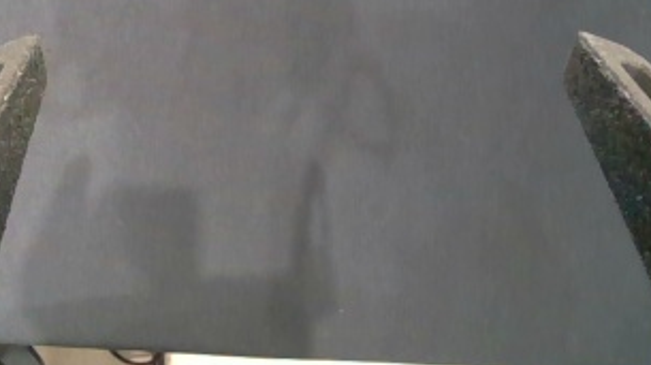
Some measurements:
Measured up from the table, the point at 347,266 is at 0.0 cm.
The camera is 29.9 cm above the table.
